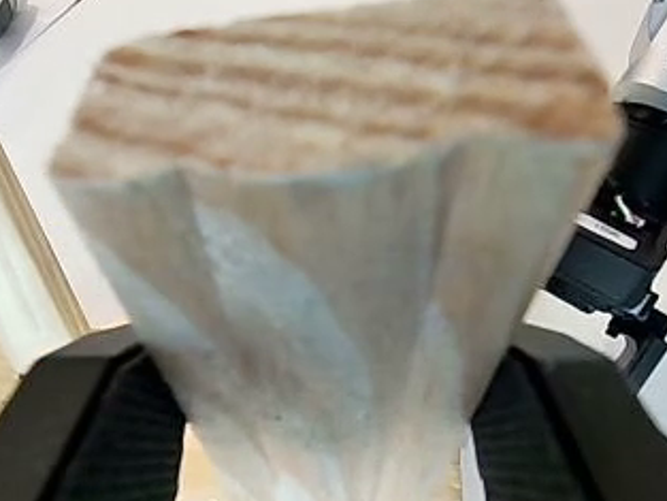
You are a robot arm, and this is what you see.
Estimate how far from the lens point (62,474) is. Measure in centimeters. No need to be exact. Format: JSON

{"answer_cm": 6}

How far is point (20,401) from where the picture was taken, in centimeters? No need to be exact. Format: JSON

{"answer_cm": 7}

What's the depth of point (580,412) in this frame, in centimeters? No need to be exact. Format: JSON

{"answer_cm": 7}

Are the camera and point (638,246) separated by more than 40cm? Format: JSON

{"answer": false}

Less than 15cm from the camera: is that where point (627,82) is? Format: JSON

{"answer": false}

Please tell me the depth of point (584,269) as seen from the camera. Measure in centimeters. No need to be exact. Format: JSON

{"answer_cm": 25}

